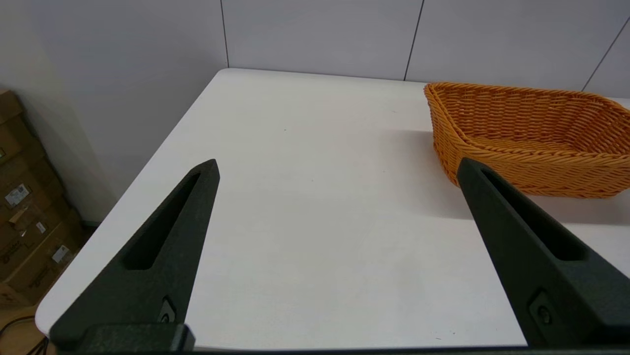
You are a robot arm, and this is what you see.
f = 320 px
please estimate depth for point x=259, y=246
Report lengths in centimetres. A rough figure will do.
Answer:
around 34cm
Could you estimate how far point x=375, y=135 is from the camera? Report lengths in centimetres. A rough figure will do.
Answer:
around 54cm
For this photo, is point x=39, y=149 or point x=161, y=17 closer to the camera?
Answer:
point x=161, y=17
